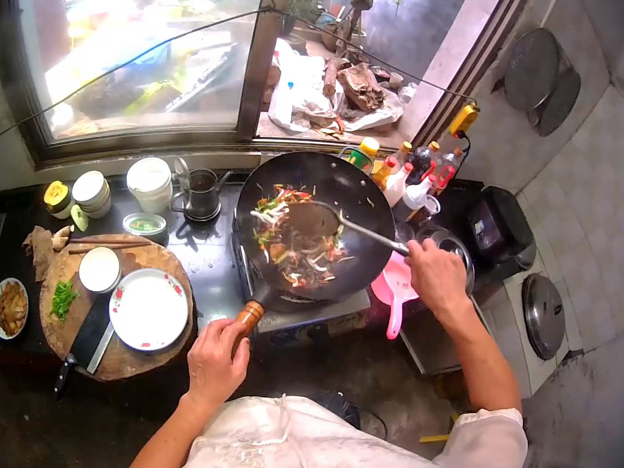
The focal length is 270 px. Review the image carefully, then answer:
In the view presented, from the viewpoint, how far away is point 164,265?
55.3 centimetres

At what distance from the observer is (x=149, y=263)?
0.546m

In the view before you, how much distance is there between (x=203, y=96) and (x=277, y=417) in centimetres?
90.7

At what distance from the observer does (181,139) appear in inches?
26.79

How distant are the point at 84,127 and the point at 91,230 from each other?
36.8 cm

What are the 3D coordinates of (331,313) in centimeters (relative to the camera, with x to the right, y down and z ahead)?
(4.5, 18.0, 60.4)

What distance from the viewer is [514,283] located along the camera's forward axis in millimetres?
1087

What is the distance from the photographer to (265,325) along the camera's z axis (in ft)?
1.796

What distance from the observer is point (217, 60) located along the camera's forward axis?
76.2 centimetres

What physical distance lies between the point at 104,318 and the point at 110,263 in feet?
0.411

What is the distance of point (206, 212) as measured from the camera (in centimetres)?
70.7

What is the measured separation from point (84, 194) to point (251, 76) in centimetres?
53.3

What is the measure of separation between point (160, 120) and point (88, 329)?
705 millimetres

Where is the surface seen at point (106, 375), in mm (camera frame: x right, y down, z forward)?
(-414, 298, 382)

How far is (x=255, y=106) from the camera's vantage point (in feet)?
2.179

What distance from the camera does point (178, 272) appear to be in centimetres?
55.7

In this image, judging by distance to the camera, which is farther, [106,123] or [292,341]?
[106,123]

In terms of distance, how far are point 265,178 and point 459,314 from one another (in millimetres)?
486

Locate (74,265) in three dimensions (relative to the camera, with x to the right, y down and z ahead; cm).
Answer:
(-56.8, 7.9, 46.7)
